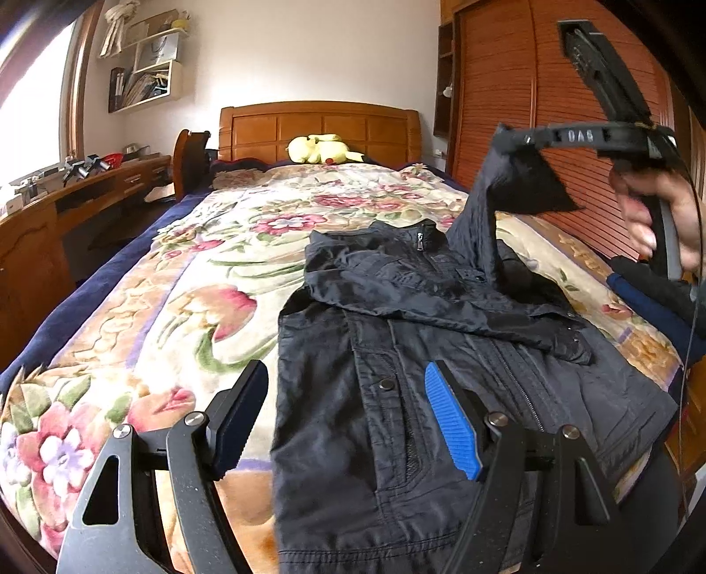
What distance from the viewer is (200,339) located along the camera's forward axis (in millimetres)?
302

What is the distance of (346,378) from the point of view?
9.90 inches

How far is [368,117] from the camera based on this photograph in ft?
5.061

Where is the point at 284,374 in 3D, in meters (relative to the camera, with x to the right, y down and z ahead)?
(-0.057, 0.073, 0.243)

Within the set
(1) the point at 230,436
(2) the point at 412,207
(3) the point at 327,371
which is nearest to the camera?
(1) the point at 230,436

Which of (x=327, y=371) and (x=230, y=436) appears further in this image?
(x=327, y=371)

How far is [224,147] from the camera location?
56.52 inches

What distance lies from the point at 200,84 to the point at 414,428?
6.887 feet

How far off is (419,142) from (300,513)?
205.1cm

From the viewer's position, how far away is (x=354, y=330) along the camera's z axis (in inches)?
12.33

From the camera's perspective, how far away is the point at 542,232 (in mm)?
640

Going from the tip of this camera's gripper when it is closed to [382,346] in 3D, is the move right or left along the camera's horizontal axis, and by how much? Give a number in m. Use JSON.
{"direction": "right", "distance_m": 0.041}

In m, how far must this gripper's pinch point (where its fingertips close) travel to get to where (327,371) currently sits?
0.133

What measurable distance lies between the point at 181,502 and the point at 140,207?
160.0 centimetres

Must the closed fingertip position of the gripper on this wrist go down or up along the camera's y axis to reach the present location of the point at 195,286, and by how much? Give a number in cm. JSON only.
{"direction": "up", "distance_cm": 5.1}

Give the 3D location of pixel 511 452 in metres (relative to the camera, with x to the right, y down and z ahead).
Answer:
(0.046, 0.043, 0.056)

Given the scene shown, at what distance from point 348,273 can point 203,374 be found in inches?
9.82

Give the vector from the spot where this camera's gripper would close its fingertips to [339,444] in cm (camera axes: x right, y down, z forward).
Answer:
(-0.4, 7.3, 4.7)

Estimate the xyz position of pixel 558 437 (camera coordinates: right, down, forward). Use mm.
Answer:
(69, 46, 59)

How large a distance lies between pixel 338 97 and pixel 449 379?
6.417 feet

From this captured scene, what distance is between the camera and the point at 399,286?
15.04 inches

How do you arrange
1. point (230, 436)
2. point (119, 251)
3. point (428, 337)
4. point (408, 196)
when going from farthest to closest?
point (408, 196)
point (119, 251)
point (428, 337)
point (230, 436)

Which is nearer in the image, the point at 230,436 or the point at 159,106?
the point at 230,436

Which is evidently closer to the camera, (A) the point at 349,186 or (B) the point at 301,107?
(A) the point at 349,186

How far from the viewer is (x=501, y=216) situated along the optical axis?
744mm

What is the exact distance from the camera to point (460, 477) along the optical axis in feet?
0.482

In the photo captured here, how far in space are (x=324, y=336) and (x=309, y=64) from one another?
1.896m
